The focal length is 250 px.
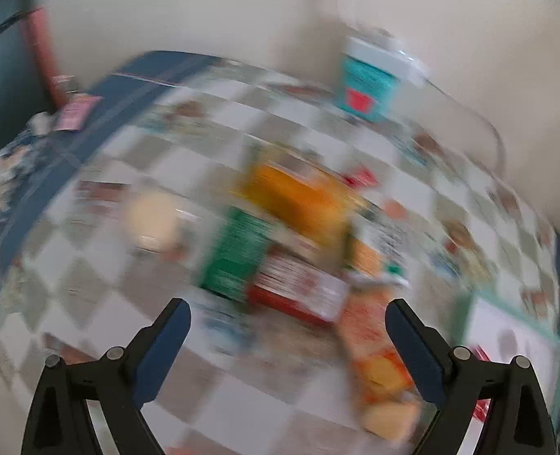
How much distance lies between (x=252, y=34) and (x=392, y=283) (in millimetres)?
496

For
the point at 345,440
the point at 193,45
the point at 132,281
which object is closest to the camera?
the point at 345,440

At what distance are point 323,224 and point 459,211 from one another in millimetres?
233

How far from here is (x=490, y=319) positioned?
207 millimetres

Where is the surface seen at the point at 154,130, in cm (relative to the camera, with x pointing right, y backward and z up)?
(-18.5, -31.6, 14.4)

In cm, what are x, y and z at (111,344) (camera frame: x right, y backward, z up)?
(-15.7, -17.5, -10.7)

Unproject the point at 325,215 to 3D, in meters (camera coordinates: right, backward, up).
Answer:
(0.037, -0.202, 0.010)

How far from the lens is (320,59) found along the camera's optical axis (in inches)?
14.85

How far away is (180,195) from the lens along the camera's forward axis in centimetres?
26.2

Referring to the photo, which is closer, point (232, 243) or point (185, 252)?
point (232, 243)

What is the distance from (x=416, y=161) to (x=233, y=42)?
43.1 cm

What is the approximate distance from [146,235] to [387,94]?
0.365 metres

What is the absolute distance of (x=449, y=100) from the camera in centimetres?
31.2

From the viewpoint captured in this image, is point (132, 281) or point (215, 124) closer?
point (132, 281)

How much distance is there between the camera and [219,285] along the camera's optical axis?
19.2 centimetres

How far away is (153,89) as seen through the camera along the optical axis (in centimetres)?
37.7

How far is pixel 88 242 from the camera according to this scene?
8.71 inches

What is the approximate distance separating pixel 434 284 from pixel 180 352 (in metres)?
0.263

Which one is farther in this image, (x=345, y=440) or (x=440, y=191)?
(x=440, y=191)

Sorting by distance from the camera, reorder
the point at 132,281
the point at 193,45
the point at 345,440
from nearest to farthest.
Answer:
the point at 345,440, the point at 132,281, the point at 193,45

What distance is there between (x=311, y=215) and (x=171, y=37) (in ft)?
1.996

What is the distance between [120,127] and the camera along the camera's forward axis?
1.045ft

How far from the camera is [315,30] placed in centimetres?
33.5
